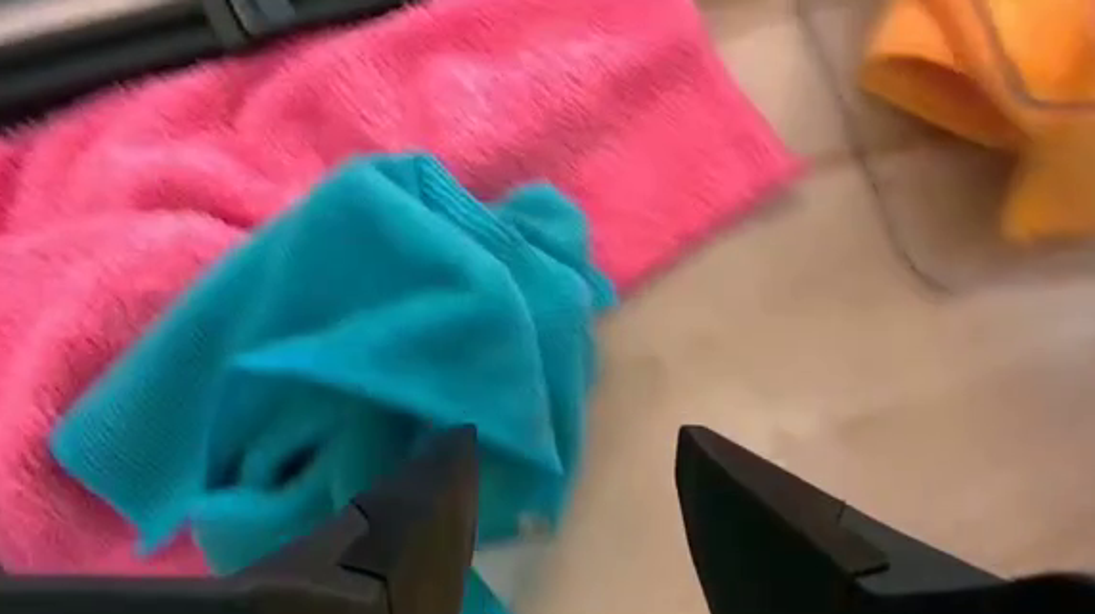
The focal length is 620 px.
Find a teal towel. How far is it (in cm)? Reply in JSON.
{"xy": [372, 326], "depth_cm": 14.4}
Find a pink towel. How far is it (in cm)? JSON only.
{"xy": [85, 285], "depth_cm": 18.3}
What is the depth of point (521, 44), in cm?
21.2
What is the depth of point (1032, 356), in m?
0.231
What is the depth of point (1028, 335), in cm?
23.2
